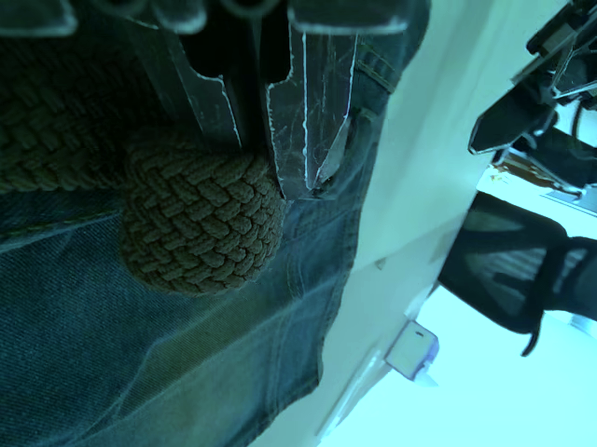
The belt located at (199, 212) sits three inches from the camera.
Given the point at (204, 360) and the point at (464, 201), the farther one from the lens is the point at (464, 201).
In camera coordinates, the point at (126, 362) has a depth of six inches.
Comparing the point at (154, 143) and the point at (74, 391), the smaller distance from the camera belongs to the point at (154, 143).
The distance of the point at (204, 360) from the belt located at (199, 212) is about seven inches.
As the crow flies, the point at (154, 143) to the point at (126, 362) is five inches.
